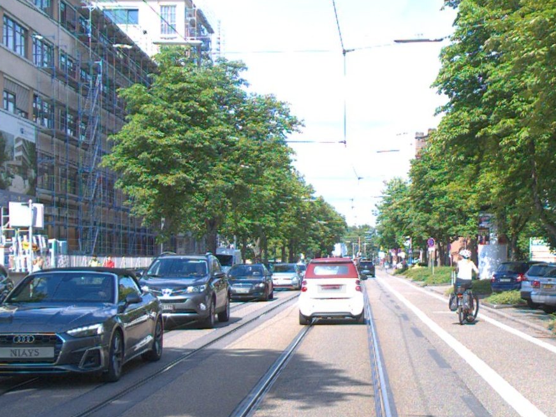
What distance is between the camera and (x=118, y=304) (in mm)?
14072

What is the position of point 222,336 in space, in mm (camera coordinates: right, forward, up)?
(-1132, 21086, -2484)

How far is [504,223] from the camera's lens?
50930 mm

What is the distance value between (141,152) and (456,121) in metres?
18.3

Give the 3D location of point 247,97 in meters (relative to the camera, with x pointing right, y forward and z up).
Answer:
(-1.75, 62.28, 6.30)

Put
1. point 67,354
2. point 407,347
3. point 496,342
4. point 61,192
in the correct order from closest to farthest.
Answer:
point 67,354, point 407,347, point 496,342, point 61,192

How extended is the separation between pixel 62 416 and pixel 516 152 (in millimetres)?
31882

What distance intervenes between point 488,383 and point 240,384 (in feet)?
10.3

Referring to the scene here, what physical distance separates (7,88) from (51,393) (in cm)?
5785

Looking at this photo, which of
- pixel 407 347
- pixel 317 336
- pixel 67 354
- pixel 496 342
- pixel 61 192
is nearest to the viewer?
pixel 67 354

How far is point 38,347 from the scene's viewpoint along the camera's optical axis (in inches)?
499

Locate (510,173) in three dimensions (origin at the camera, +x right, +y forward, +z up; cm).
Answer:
(954, 4183, 139)

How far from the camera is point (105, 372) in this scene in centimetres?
1306

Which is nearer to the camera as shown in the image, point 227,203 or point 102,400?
point 102,400

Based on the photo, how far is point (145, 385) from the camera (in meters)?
13.0

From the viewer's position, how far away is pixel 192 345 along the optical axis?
18640 millimetres

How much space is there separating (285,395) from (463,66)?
90.7 feet

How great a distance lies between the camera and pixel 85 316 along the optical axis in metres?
12.9

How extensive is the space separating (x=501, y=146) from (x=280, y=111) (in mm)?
23128

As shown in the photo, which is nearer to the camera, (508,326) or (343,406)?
(343,406)

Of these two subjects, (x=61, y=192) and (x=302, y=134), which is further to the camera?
(x=61, y=192)

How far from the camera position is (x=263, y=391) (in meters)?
12.1

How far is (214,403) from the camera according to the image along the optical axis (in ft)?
36.6
